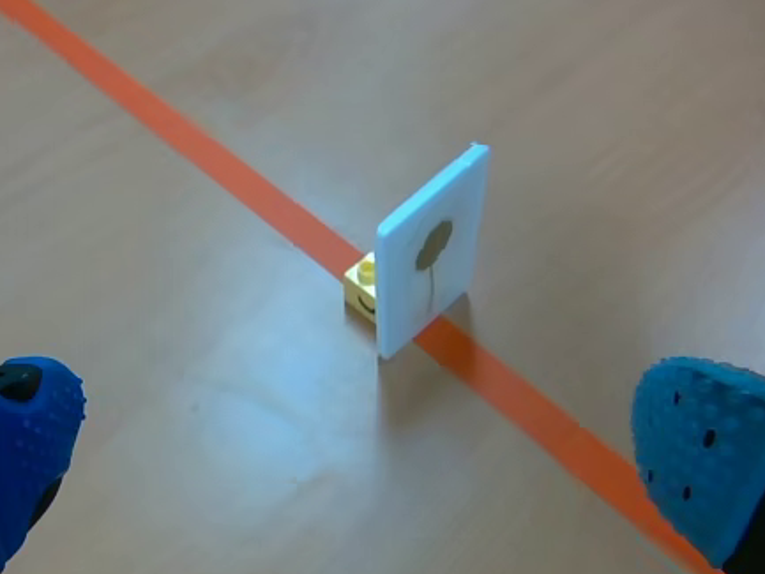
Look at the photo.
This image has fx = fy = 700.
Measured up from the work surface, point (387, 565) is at 0 cm.
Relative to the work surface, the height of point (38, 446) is 17 cm.
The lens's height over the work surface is 26 cm.
